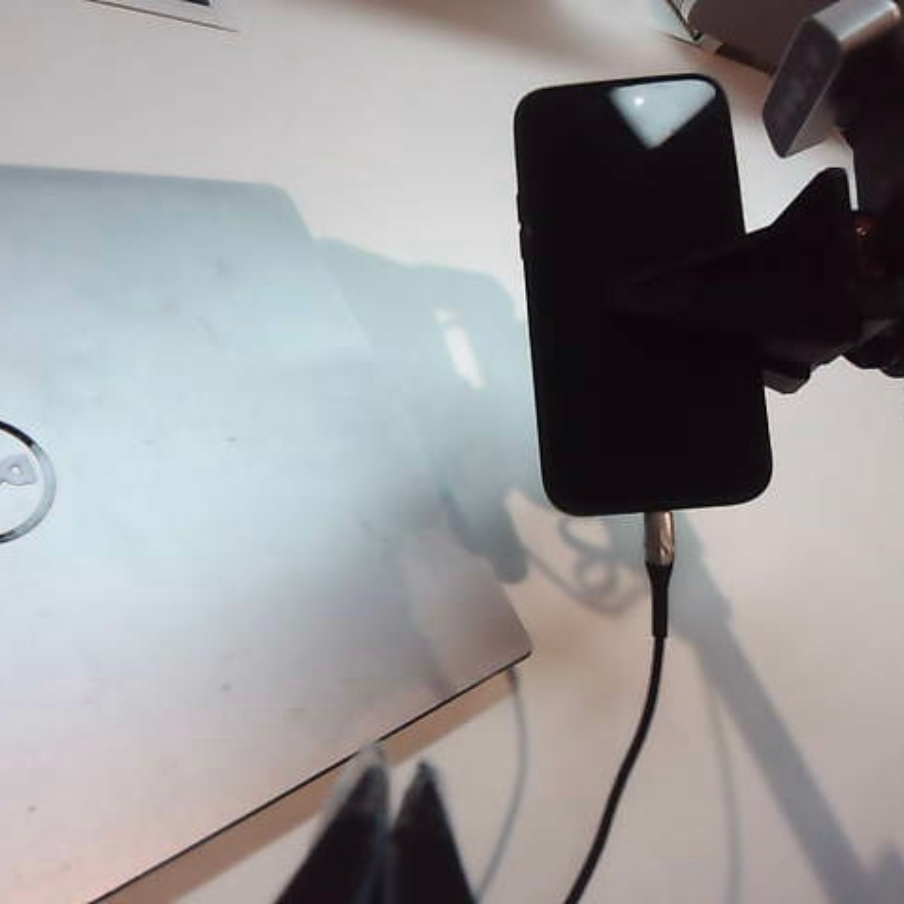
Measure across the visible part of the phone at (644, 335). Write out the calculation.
Real size ≈ 16.2 cm
Edges: (621, 82), (660, 509)
Size in pixels = √((660 − 621)² + (509 − 82)²) = 429 px
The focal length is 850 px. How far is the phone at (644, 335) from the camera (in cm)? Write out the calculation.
Depth = focal length × real size / size in pixels = 850 × 16.2 / 429 = 32.1 cm
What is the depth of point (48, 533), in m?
0.24
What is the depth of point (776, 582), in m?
0.49
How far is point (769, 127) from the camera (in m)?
0.35
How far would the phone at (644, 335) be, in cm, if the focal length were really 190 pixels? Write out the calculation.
Depth = focal length × real size / size in pixels = 190 × 16.2 / 429 = 7.2 cm
